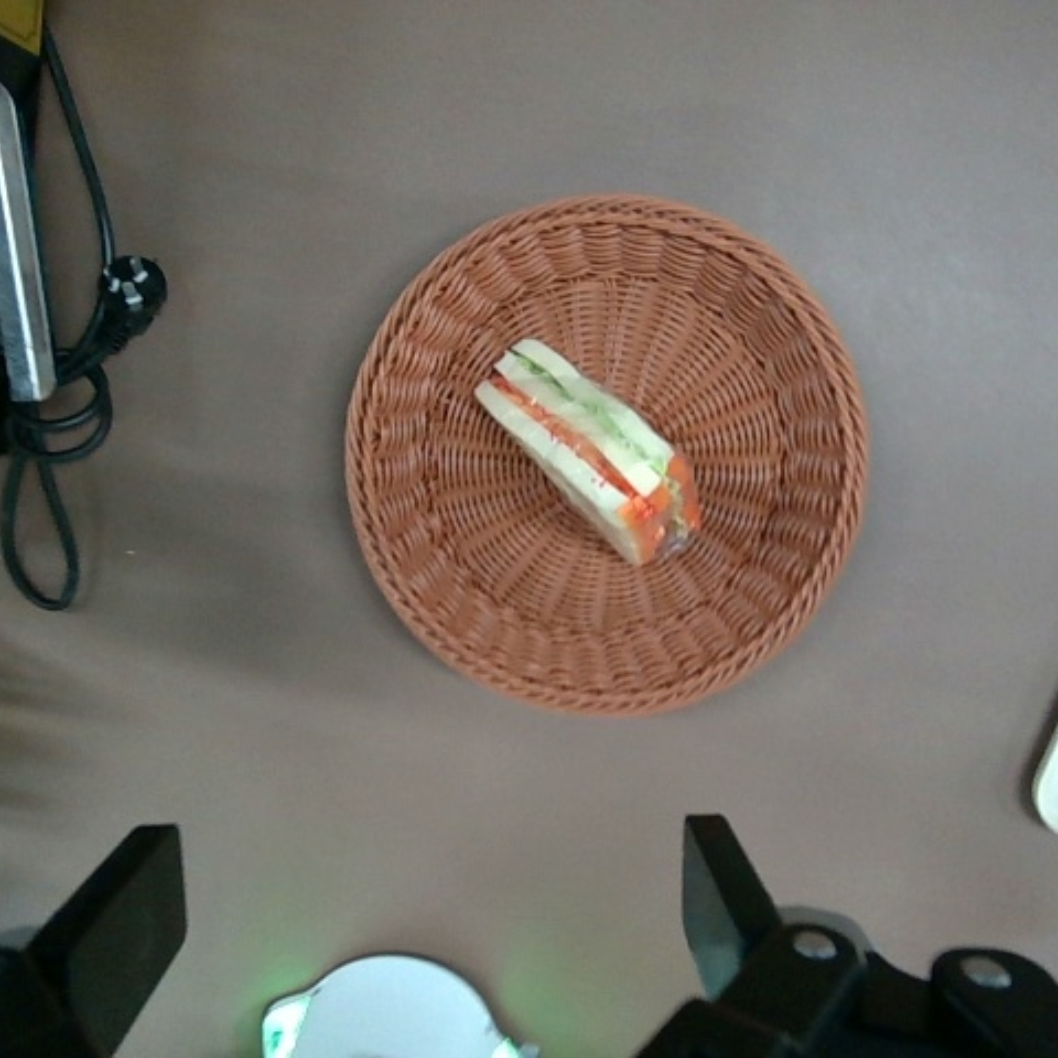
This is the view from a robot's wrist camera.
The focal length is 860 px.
Operator: Standing equally far from each, which of the basket at [765, 585] or the sandwich at [589, 446] would call for the shorter focal length to fill the shot?
Robot: The basket
Operator: In a list sorted by increasing x-coordinate, would an object exactly at the image centre come after or before the basket at [765, 585]?
Robot: Before
Operator: If both were moved onto an empty tray, which would take up less of its surface, the sandwich at [589, 446] or the basket at [765, 585]?
Robot: The sandwich
